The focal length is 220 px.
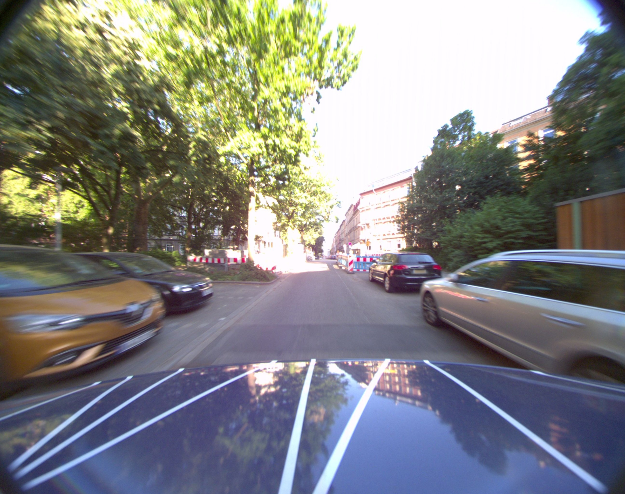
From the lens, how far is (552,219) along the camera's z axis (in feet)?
29.6

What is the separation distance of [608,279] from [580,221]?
7609 mm

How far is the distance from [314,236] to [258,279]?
215 feet

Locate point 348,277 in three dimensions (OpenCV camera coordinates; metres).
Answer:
(1.99, 1.58, 12.48)

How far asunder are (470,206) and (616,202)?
10.0 m

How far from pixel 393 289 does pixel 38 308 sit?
7.47m

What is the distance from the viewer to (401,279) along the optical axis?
6932mm

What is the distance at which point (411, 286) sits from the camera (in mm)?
6812

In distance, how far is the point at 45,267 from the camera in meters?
3.37

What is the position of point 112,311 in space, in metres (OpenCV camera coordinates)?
(-2.64, 0.81, 2.87)

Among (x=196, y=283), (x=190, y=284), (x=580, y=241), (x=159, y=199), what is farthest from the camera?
(x=159, y=199)

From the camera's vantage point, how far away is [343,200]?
23070 millimetres

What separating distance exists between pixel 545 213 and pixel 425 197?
7357 millimetres

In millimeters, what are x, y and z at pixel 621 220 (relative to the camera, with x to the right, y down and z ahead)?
(8166, -759, 5829)

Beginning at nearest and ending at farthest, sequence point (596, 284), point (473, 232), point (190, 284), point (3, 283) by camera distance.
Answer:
point (596, 284)
point (3, 283)
point (190, 284)
point (473, 232)

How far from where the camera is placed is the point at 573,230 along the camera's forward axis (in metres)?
6.94

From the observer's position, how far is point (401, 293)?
796 centimetres

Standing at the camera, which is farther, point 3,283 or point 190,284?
point 190,284

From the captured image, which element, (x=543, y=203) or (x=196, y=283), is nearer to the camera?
(x=196, y=283)

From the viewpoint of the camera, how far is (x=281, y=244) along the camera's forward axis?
24879 millimetres

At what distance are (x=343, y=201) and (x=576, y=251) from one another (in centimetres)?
1783

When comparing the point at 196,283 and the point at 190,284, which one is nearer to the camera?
the point at 190,284

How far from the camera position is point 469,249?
11501 mm
